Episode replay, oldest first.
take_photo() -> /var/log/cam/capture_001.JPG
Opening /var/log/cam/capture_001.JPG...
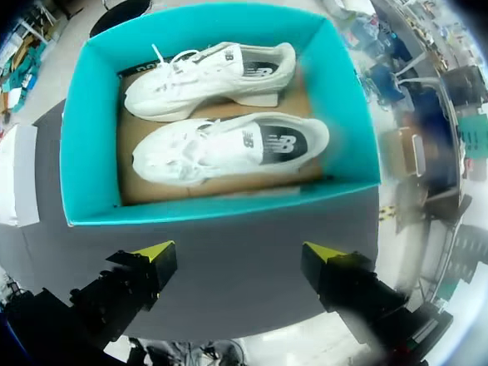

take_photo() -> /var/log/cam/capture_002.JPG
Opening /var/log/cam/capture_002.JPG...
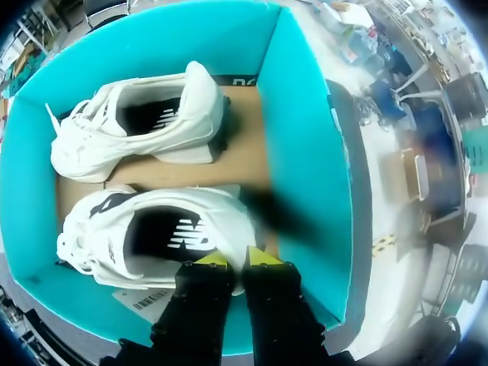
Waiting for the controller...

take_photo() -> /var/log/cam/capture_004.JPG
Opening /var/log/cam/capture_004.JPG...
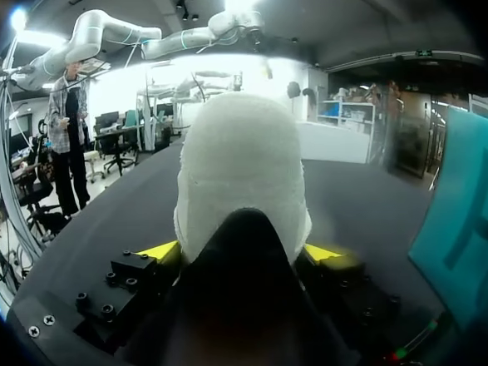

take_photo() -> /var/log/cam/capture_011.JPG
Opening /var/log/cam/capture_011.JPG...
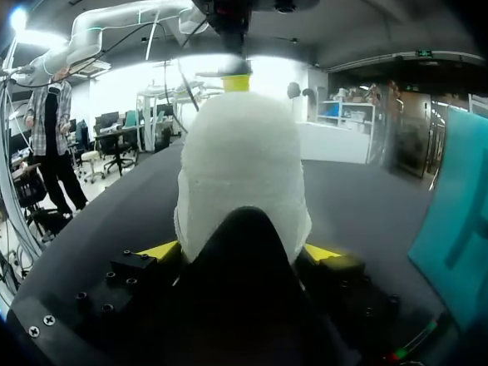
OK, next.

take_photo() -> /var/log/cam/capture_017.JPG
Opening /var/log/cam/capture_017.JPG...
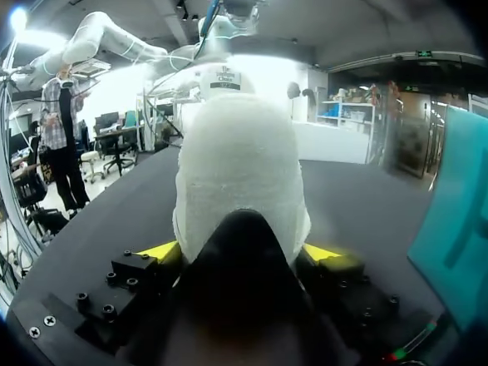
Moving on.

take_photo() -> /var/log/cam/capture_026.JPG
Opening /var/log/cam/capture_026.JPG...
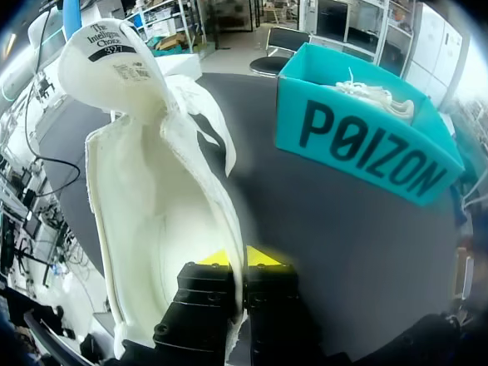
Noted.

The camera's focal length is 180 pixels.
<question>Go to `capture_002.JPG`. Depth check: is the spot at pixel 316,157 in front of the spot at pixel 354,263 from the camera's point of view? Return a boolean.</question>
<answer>true</answer>
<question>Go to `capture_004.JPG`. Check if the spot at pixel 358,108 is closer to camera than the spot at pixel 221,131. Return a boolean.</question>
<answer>false</answer>
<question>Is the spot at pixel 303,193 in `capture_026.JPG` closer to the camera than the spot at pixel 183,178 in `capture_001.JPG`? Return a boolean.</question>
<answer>false</answer>
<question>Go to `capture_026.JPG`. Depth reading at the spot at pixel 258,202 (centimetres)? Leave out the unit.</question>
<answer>29.4</answer>
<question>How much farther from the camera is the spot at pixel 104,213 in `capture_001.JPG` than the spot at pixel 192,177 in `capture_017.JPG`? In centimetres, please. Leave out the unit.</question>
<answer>12.0</answer>
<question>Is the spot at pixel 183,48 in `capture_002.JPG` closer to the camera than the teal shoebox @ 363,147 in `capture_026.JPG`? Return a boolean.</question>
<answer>true</answer>
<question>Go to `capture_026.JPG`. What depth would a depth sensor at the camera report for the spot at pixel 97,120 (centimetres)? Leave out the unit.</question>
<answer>52.2</answer>
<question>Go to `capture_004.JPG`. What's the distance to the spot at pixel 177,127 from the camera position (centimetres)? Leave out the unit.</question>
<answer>369.9</answer>
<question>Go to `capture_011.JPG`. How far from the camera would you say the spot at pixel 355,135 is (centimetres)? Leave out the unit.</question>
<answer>44.4</answer>
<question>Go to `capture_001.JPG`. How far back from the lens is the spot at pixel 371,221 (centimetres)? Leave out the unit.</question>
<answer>36.4</answer>
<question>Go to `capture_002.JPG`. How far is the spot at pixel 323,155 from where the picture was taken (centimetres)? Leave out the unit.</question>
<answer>11.0</answer>
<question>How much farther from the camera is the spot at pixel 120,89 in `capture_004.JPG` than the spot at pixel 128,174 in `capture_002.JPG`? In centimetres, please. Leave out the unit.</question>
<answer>298.2</answer>
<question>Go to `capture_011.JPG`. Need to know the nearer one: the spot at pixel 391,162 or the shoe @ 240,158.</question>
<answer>shoe @ 240,158</answer>
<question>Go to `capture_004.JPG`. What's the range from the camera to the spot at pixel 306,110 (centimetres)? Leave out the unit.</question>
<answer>456.2</answer>
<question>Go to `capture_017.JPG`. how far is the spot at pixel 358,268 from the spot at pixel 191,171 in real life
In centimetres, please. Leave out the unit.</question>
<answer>9.1</answer>
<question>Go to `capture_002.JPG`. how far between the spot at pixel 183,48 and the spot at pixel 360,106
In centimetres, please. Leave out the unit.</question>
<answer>154.0</answer>
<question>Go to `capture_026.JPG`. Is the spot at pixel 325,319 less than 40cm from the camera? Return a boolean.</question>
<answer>true</answer>
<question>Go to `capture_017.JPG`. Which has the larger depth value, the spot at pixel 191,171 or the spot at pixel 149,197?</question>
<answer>spot at pixel 149,197</answer>
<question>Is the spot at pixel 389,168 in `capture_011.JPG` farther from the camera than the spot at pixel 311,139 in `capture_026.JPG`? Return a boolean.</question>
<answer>true</answer>
